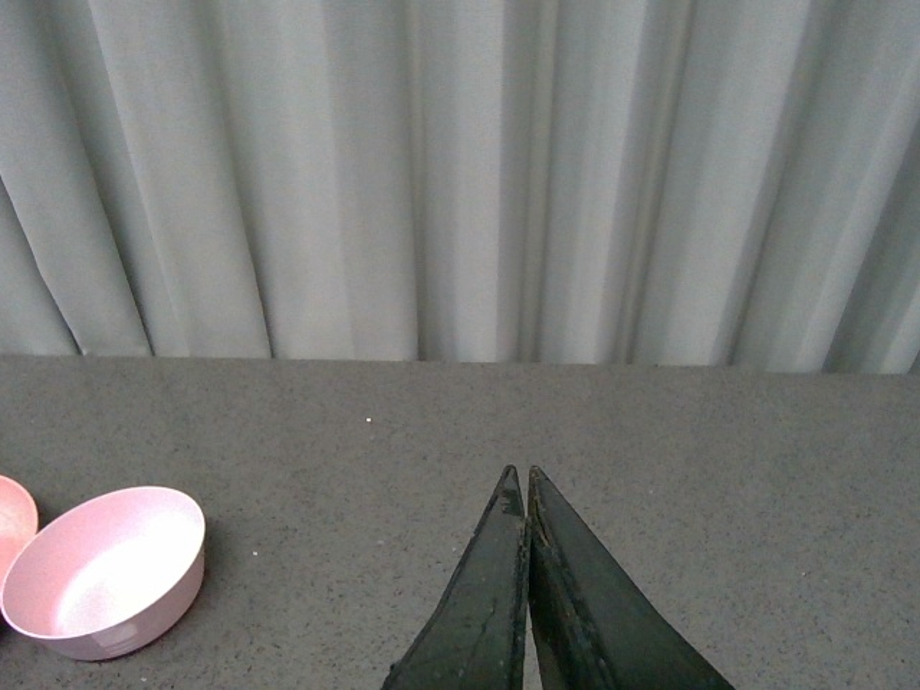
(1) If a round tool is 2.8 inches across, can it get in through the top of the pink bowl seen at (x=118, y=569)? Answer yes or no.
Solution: yes
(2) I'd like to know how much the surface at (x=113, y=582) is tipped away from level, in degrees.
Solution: 9
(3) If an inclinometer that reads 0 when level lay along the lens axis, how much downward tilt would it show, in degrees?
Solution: 30
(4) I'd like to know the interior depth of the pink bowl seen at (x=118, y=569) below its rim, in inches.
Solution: 1.6
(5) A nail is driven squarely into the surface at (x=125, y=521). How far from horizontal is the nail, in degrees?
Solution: 31
